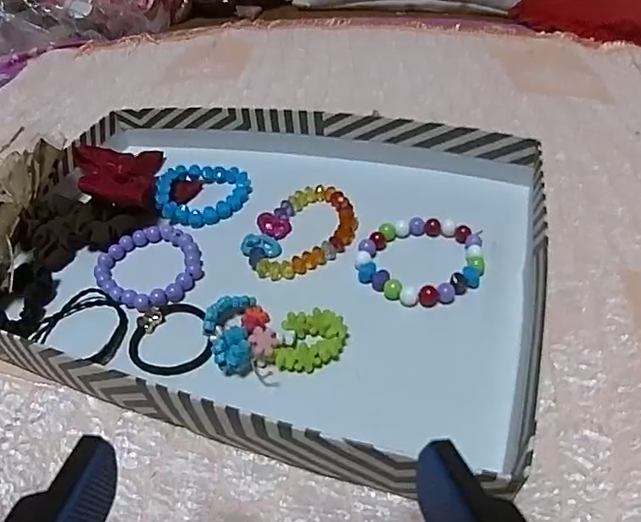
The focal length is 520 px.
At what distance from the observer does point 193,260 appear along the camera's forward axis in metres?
0.287

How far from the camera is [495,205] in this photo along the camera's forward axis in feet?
1.019

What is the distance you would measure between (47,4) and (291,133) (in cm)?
83.1

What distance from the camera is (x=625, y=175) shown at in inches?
13.32

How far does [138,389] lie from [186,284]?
9.0 cm

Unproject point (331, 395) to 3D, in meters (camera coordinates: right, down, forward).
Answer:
(0.005, 0.059, 0.222)

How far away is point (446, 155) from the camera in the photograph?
332 mm

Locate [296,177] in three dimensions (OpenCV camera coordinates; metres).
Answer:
(-0.016, -0.056, 0.350)

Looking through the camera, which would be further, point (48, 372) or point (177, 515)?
point (48, 372)

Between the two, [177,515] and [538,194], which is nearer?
[177,515]

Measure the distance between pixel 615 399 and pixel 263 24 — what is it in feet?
2.045

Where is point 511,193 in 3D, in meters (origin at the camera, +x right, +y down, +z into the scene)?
(0.124, -0.045, 0.319)

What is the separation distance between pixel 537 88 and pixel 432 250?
269 mm

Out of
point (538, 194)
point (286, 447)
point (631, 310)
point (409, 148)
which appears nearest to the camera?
point (286, 447)

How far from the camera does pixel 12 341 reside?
21.8 cm

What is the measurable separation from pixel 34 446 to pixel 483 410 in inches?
8.22

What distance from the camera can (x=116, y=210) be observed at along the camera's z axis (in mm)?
316

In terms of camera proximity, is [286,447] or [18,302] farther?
[18,302]

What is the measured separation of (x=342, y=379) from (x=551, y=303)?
0.118m

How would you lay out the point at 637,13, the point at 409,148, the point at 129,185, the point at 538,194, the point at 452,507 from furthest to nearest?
the point at 637,13, the point at 409,148, the point at 129,185, the point at 538,194, the point at 452,507

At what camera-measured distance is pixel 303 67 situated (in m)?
0.521

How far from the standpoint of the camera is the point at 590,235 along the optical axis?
29.0 cm

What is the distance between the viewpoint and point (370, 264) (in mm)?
271
